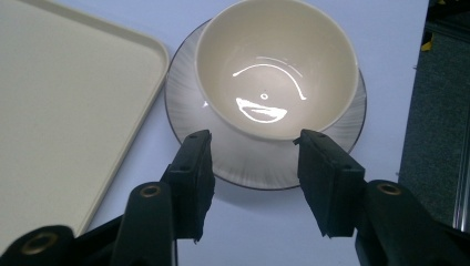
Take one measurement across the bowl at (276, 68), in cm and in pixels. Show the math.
Actual size: about 11.9 cm
Edges: (195, 69), (358, 69)
Size in pixels = 358 - 195 = 163 px
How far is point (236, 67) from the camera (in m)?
0.231
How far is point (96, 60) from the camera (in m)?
0.250
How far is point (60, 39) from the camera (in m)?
0.257
